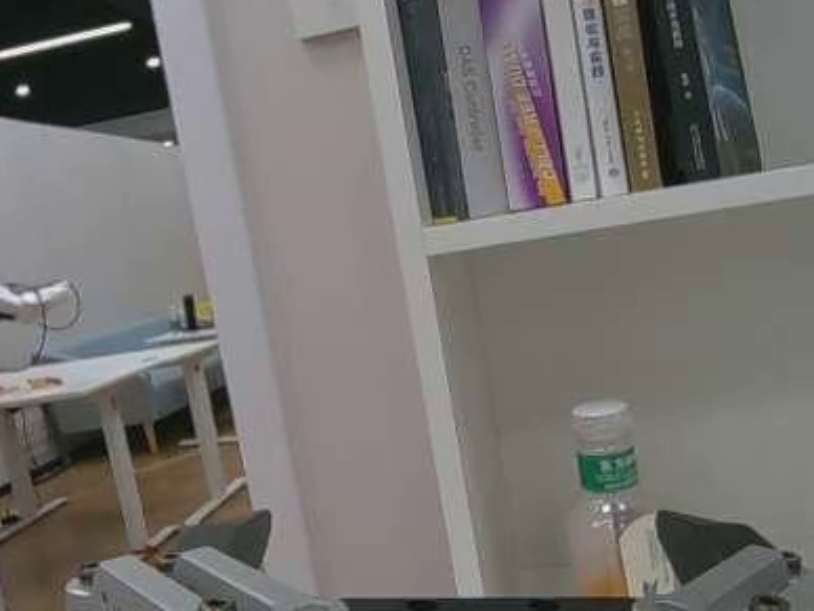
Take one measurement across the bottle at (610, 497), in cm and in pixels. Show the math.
True size ≈ 4.2 cm
Edges: (579, 496), (640, 499)
Apparent size = sqrt((640 - 579)^2 + (499 - 496)^2) = 61 px
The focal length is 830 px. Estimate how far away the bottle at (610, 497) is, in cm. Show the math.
Distance from the camera = focal length * true size / apparent size = 830 * 4.2 / 61 = 57.1 cm
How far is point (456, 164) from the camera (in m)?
0.601
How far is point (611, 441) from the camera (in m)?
0.568
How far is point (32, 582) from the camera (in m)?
3.198
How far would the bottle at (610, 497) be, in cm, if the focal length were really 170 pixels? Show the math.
Distance from the camera = focal length * true size / apparent size = 170 * 4.2 / 61 = 11.7 cm
